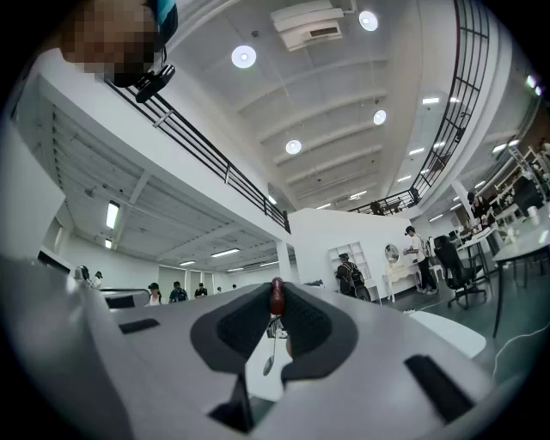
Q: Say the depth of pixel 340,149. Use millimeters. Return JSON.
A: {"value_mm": 5894}
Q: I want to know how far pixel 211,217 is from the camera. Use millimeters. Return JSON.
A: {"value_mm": 2730}
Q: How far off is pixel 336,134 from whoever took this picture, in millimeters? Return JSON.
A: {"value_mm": 4989}
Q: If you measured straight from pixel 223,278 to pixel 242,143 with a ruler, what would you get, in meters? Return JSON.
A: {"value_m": 7.771}
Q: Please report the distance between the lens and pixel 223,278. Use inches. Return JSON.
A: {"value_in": 303.3}
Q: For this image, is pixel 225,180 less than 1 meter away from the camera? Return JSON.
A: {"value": false}
